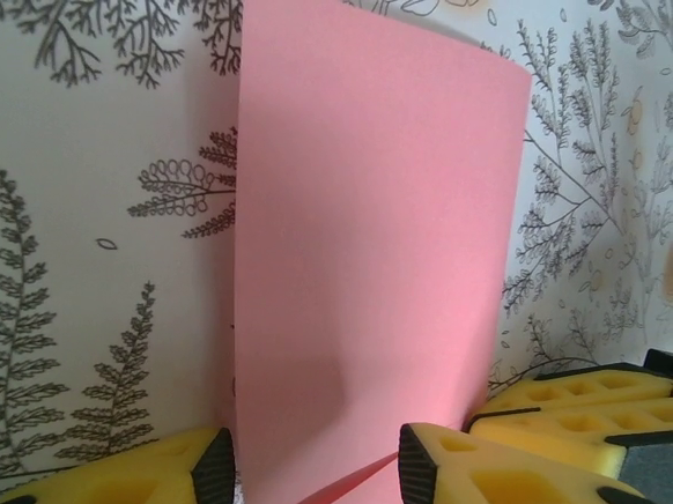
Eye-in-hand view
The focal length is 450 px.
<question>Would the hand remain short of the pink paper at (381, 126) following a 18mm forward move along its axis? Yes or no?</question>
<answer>Yes</answer>
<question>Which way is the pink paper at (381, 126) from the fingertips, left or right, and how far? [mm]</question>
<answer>14 to the right</answer>
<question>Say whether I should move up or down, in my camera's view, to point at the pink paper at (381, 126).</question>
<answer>up</answer>
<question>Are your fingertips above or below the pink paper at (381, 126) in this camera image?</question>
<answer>Below</answer>
